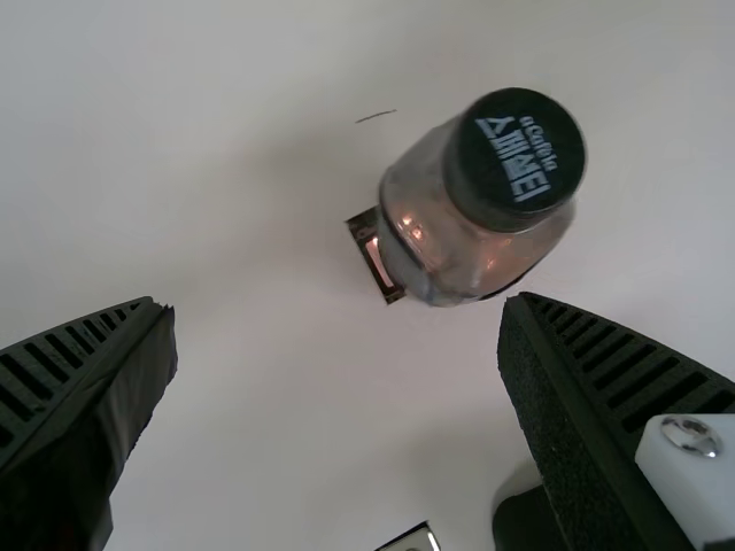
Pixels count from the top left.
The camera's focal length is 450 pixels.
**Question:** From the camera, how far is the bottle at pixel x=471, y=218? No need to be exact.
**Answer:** 5 inches

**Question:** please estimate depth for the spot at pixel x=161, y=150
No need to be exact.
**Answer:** 12 inches

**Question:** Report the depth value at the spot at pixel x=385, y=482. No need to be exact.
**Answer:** 11 inches

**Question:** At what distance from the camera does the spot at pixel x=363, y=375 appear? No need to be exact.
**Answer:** 11 inches

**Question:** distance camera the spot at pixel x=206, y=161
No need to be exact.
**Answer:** 12 inches

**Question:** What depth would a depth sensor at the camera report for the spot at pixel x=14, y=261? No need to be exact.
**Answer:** 11 inches

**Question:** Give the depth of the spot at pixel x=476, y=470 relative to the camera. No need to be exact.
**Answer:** 11 inches

